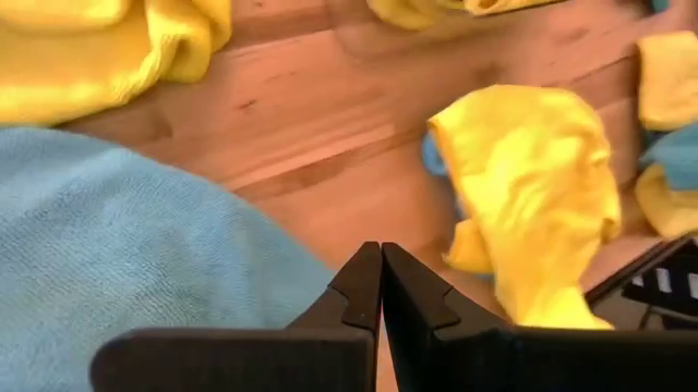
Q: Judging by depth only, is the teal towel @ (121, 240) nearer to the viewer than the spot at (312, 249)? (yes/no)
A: Yes
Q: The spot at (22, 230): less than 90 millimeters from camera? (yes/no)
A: No
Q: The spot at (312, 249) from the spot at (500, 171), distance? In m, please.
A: It's about 0.150 meters.
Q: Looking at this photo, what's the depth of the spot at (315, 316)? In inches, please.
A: About 2.5 inches.
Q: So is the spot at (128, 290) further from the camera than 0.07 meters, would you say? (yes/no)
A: Yes
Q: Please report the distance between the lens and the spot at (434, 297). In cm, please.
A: Close to 7.0 centimeters.
